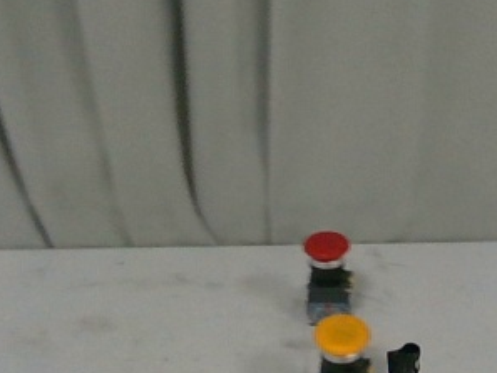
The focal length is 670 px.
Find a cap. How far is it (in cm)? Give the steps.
Location: (323, 245)
Opposite edges: (305, 247), (348, 247)
Apparent size = 348 − 305 = 43 px
Physical size ≈ 3.5 cm
Distance from the camera = focal length × physical size ÷ apparent size = 670 × 3.5 ÷ 43 = 54.5 cm
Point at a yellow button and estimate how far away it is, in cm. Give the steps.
Location: (342, 337)
Opposite edges: (315, 336), (368, 336)
Apparent size = 368 − 315 = 53 px
Physical size ≈ 3.6 cm
Distance from the camera = focal length × physical size ÷ apparent size = 670 × 3.6 ÷ 53 = 45.5 cm
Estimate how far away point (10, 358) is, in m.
0.551
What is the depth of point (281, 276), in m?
0.636
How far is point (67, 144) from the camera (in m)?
0.607
